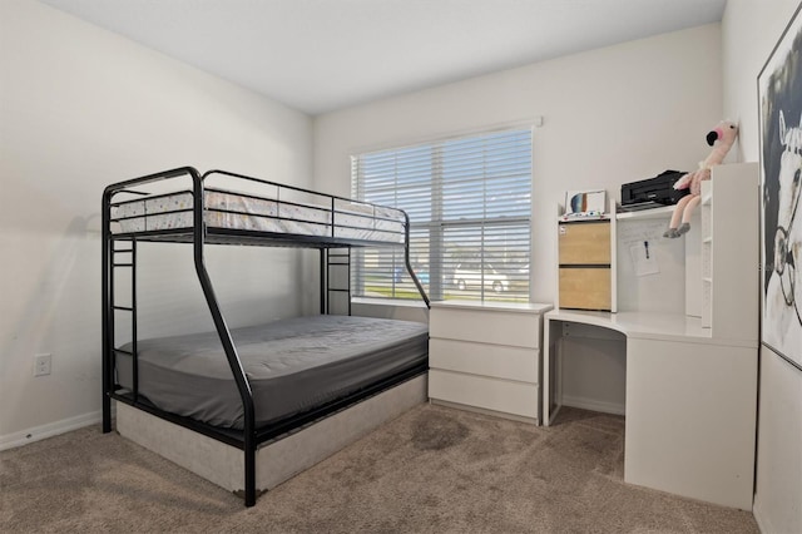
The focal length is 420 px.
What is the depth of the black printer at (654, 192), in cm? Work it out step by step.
Opposite edges: (620, 197), (689, 190)
True size ≈ 39.3 cm
Apparent size = √((689 - 620)² + (197 - 190)²) = 69 px
Distance = focal length · true size / apparent size = 420 · 39.3 / 69 = 239.2 cm
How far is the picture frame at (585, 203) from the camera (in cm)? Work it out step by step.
Opposite edges: (564, 204), (607, 202)
True size ≈ 28.1 cm
Apparent size = √((607 - 564)² + (204 - 202)²) = 43 px
Distance = focal length · true size / apparent size = 420 · 28.1 / 43 = 274.5 cm
